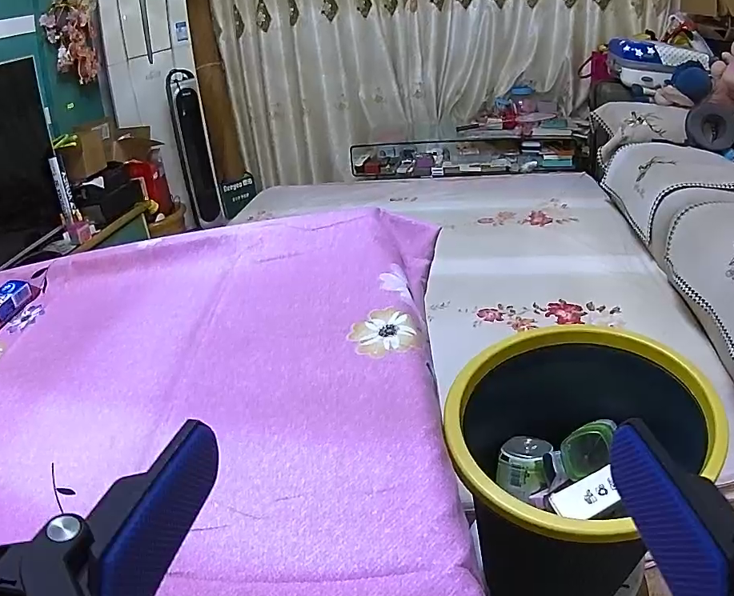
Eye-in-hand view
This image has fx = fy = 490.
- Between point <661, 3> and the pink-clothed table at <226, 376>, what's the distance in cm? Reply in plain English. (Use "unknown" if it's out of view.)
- Estimated: 296.6cm.
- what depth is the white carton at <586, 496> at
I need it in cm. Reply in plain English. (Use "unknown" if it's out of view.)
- It's roughly 29.6cm from the lens.
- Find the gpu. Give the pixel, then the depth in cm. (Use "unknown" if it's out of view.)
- unknown
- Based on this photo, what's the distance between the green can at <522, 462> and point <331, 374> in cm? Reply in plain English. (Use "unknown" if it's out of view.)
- That's roughly 20.7cm.
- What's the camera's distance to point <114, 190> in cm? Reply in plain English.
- I'd say 209.1cm.
